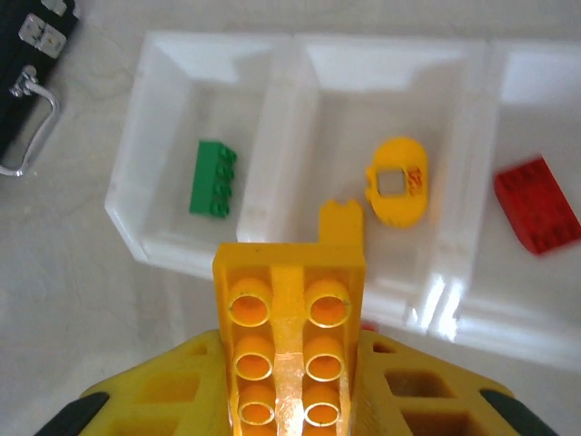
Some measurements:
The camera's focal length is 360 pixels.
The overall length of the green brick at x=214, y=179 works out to 62 millimetres.
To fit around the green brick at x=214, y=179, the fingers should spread 34 millimetres.
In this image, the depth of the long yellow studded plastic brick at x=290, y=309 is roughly 78 millimetres.
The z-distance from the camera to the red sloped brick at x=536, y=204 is 240 millimetres.
